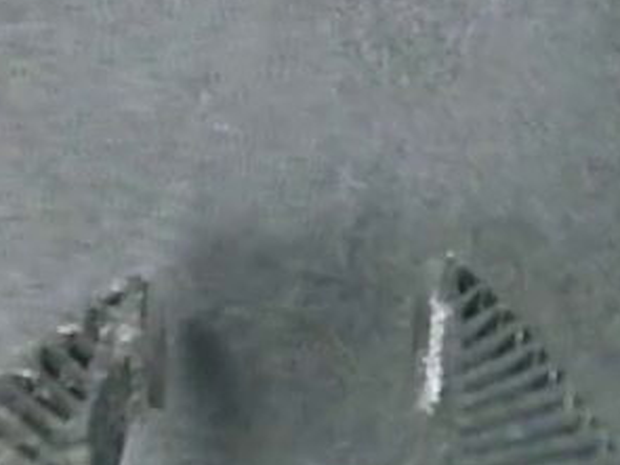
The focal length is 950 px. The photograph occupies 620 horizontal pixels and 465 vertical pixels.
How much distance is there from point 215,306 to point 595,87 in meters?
0.06

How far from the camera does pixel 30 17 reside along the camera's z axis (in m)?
0.13

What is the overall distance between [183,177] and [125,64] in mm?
18

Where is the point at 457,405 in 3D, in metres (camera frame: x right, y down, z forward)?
(0.015, 0.018, 0.103)

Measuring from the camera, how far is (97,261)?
13.4 centimetres

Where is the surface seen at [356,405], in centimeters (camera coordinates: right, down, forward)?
(0.7, 2.5, 14.0)

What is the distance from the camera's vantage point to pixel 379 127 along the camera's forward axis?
13.7 centimetres

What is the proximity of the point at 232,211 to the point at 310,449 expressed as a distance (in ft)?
0.12

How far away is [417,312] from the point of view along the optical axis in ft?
0.45

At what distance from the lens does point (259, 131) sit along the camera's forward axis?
0.14 meters

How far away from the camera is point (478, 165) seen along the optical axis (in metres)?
0.14

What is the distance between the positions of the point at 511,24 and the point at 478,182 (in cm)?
2.3

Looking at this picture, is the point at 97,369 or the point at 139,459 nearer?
the point at 97,369

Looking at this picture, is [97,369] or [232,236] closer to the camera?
[97,369]

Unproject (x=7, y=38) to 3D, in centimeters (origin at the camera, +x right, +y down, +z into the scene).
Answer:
(-4.2, -2.7, 12.9)

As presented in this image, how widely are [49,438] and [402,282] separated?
0.06 metres

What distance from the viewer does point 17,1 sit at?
0.13 metres

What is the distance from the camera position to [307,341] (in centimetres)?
13.9

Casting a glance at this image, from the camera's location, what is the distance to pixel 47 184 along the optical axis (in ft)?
0.43
